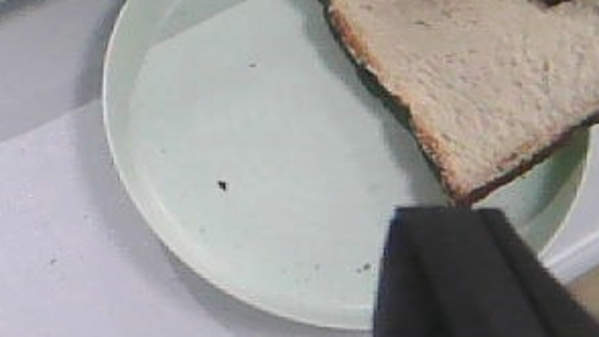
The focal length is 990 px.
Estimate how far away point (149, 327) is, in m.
0.36
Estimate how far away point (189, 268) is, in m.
0.37
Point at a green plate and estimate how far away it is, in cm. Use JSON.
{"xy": [271, 169], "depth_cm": 38.6}
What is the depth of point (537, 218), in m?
0.37
